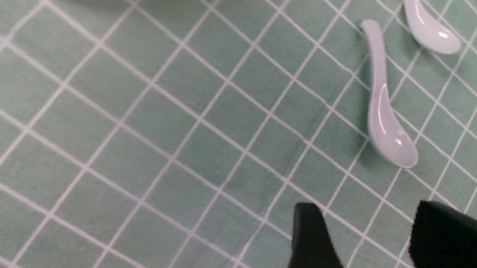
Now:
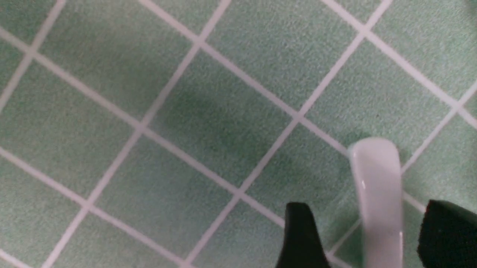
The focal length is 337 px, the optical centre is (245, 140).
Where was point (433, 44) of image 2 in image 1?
out of view
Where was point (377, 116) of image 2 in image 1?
[361, 15]
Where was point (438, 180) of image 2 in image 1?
[386, 43]
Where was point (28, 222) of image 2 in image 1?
[225, 51]
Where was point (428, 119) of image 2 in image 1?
[378, 18]
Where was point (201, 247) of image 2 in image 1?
[299, 68]
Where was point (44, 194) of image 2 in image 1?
[234, 38]
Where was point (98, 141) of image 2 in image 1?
[258, 15]
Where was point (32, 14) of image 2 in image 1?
out of view
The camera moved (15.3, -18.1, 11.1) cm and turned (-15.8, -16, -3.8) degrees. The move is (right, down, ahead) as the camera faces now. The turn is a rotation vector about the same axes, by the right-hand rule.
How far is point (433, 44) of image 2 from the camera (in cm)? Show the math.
Same point in image 1: out of view, so can't triangulate
Depth: about 12.4 cm
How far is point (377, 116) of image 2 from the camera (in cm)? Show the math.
Same point in image 1: (361, 15)
Lens distortion: small
Corrected for the turn = (361, 15) rotated by (15.8, 16, 3.8) degrees = (532, -128)
Parallax in y = -128 - 116 = -244 px
Pixels from centre = -128 - 140 = -268 px
Depth = (focal length * move down - pixels from centre * move ahead) / parallax = (337 * (-18.1) - (-268) * 11.1) / (-244) = (-6099.7 - (-2974.8)) / (-244) = -3124.9 / (-244) = 12.8 cm
